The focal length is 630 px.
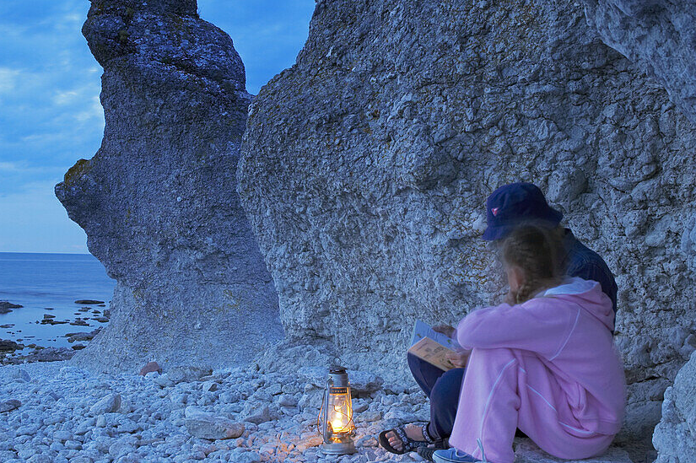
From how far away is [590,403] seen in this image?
293 centimetres

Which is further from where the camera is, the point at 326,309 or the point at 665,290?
the point at 326,309

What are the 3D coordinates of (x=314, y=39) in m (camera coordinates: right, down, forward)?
(-0.34, -1.95, 6.34)

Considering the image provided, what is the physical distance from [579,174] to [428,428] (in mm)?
1960

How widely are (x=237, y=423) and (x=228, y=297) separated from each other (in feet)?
23.7

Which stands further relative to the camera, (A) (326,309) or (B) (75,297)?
(B) (75,297)

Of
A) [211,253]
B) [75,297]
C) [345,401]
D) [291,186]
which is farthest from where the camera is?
[75,297]

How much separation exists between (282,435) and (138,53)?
30.2 feet

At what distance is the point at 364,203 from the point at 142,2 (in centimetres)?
819

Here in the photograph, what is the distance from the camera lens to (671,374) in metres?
3.89

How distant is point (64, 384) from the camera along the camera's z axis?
6.72 meters

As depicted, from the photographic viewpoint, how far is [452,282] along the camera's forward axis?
487cm

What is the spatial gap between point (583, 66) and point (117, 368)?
9.49 meters

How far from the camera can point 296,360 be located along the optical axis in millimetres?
6327

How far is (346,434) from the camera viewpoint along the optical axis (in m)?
3.72

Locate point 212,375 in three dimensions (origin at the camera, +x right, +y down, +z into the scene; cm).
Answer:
(-130, 138, 597)

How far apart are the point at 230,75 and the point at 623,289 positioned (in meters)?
9.36

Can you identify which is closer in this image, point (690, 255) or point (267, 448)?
point (690, 255)

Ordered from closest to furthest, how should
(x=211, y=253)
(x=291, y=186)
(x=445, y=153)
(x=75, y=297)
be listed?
1. (x=445, y=153)
2. (x=291, y=186)
3. (x=211, y=253)
4. (x=75, y=297)

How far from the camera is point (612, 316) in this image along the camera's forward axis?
3.05 metres

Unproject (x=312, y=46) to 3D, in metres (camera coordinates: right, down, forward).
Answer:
(-0.36, -1.87, 6.33)

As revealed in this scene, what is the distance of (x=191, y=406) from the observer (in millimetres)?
4773

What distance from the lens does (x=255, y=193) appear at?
6654 millimetres
